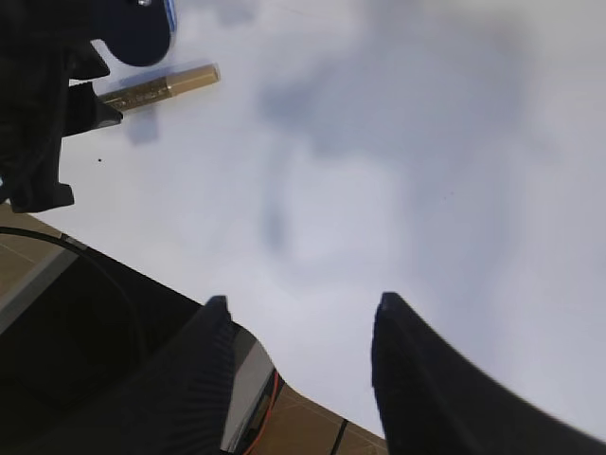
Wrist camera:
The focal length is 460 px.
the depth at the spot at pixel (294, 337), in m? about 0.330 metres
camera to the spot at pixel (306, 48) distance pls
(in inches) about 12.2 inches
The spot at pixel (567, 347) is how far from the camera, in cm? about 31.7 centimetres
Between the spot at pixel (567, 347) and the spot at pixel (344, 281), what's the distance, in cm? about 15.6 centimetres
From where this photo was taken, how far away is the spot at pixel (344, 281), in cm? about 32.4 centimetres
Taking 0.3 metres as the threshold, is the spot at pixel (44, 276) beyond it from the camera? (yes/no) yes
